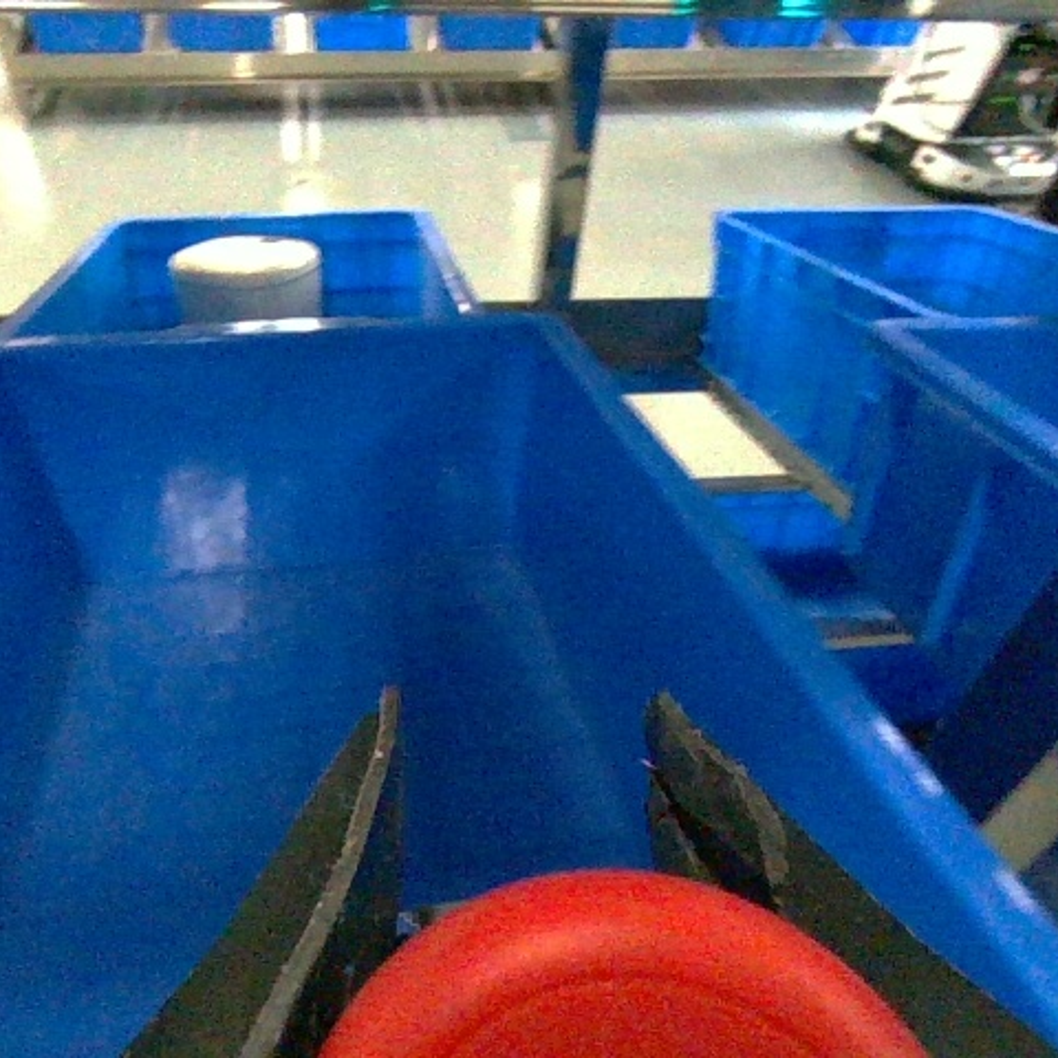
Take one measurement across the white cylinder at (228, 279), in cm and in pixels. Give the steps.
Real span ~ 13.8 cm
Edges: (175, 283), (321, 273)
Span in the image = sqrt((321 - 175)**2 + (283 - 273)**2) = 146 px
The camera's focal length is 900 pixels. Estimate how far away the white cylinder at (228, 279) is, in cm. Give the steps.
Distance from the camera = focal length * real span / span in the image = 900 * 13.8 / 146 = 85.1 cm
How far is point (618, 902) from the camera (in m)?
0.06
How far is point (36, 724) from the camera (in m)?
0.50
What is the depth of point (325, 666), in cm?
54.9
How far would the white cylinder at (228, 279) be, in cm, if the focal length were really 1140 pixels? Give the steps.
Distance from the camera = focal length * real span / span in the image = 1140 * 13.8 / 146 = 107.8 cm
